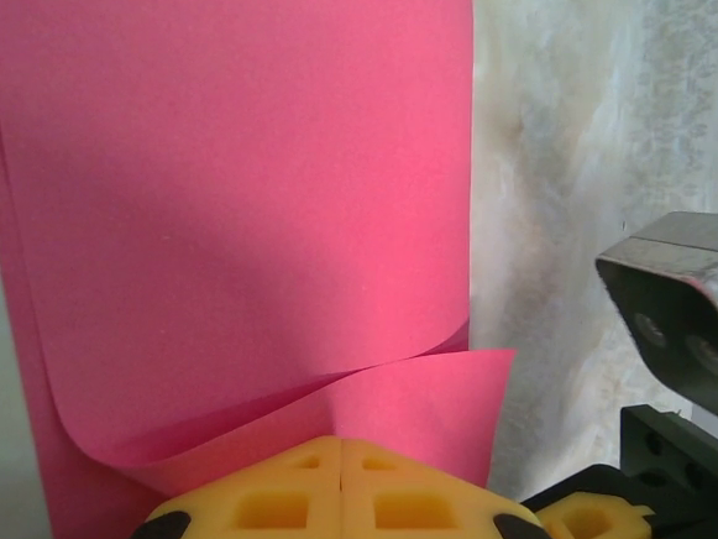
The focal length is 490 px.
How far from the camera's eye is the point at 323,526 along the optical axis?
0.195 ft

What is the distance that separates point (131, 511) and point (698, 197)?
1.298 feet

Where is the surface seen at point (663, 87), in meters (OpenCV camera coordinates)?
(0.149, -0.090, 0.246)

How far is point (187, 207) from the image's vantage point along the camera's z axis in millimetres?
69

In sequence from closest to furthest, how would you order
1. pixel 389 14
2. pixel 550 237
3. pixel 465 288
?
1. pixel 389 14
2. pixel 465 288
3. pixel 550 237

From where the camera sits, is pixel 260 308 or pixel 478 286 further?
pixel 478 286

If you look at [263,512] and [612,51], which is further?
[612,51]

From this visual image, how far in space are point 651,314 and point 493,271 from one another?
41mm

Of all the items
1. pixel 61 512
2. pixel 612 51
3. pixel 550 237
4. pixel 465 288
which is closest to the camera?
pixel 61 512

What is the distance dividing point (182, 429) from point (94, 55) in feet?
0.172

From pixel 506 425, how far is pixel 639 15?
6.98 inches

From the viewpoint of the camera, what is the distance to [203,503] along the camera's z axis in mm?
64

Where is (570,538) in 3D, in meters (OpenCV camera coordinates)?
(0.045, 0.057, 0.103)

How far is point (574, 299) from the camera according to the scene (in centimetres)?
18.9

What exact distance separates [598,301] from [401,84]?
15.4 centimetres

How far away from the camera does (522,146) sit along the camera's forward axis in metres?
0.143

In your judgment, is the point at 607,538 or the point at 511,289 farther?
the point at 511,289

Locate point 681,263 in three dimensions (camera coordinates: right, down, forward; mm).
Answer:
(63, -1, 97)

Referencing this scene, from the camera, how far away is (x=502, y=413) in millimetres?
154

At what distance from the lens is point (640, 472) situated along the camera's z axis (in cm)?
12.1

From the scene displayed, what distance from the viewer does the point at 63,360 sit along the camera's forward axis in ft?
0.193

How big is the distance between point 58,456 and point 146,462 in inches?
0.47

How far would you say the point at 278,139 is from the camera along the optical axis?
80mm
